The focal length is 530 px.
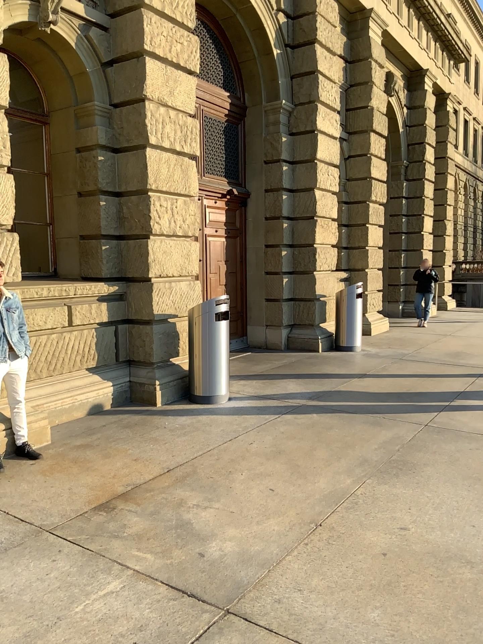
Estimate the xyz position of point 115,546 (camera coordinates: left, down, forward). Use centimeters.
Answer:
(73, 135, 313)

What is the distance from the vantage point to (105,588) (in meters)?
2.73

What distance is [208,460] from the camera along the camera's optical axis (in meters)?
4.48

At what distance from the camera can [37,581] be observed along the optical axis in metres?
2.81

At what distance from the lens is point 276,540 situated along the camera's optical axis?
10.4ft

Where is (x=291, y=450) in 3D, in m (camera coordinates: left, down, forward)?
(-0.45, 1.17, 4.63)

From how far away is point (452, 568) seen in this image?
291 cm

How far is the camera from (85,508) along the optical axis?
3592 mm

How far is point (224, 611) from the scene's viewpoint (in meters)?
2.56

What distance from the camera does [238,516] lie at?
3490 millimetres

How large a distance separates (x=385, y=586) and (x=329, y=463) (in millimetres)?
1581

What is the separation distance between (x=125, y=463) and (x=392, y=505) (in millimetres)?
2152

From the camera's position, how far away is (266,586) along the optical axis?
2.75 meters

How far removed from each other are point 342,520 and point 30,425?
9.51ft

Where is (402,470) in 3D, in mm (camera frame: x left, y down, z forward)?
(-1252, 1201, 4125)
